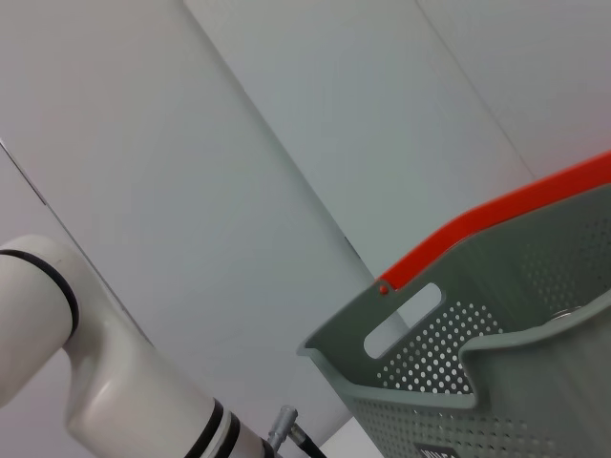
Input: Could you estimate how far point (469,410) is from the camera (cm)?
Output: Point (469,410) sits about 32 centimetres away.
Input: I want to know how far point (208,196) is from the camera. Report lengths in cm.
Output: About 86 centimetres from the camera.
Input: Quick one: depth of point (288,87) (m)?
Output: 0.86 metres or so.
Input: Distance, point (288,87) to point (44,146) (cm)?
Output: Straight line: 35 centimetres.
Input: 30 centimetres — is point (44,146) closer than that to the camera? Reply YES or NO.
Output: NO
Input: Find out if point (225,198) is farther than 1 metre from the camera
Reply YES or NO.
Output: NO
